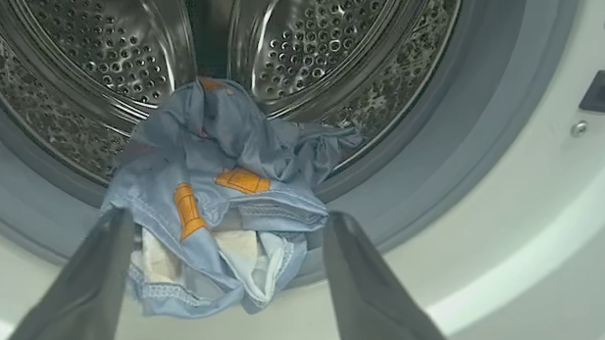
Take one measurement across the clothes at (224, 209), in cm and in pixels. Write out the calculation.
Actual span ≈ 15.6 cm
Edge pixels: (115, 162), (310, 247)
Span in pixels = √((310 − 115)² + (247 − 162)²) = 213 px
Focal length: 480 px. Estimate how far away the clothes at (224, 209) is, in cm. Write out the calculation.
Depth = focal length × actual span ÷ span in pixels = 480 × 15.6 ÷ 213 = 35.2 cm
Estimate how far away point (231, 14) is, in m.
0.580
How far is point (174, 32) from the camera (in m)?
0.589
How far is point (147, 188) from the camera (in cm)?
33.7
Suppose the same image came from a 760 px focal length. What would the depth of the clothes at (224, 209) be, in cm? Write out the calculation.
Depth = focal length × actual span ÷ span in pixels = 760 × 15.6 ÷ 213 = 55.7 cm
